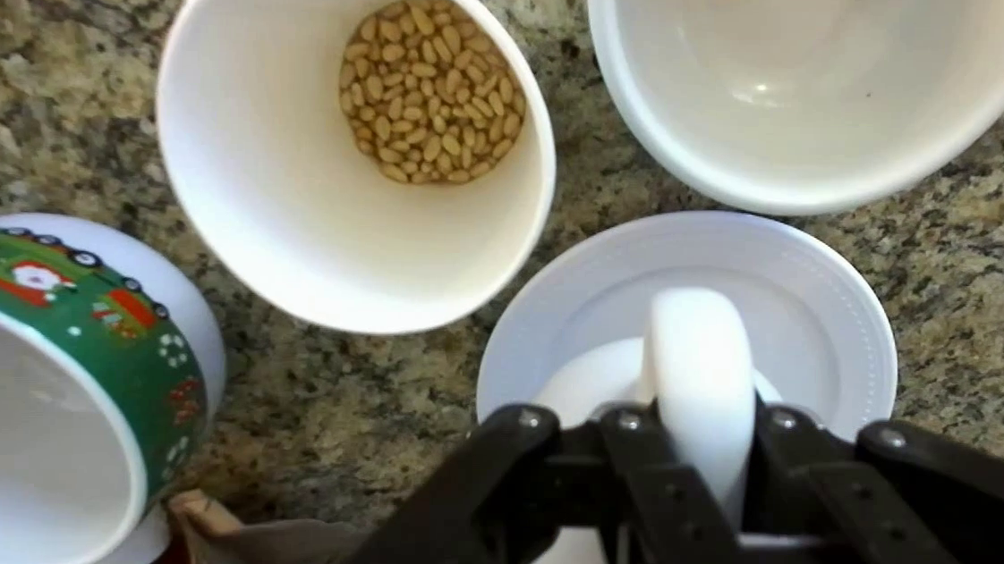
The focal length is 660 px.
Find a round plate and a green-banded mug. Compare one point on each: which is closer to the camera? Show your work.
Round plate: pixel (831, 327), depth: about 28.1 cm
Green-banded mug: pixel (151, 363), depth: about 21.7 cm
Depths: 21.7 < 28.1
Closer: green-banded mug
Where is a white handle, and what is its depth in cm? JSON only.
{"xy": [702, 346], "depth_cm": 14.0}
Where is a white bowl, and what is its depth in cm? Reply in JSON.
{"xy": [760, 148], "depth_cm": 21.7}
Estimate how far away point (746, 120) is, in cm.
22.7
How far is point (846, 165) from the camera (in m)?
0.208
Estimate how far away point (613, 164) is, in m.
0.256
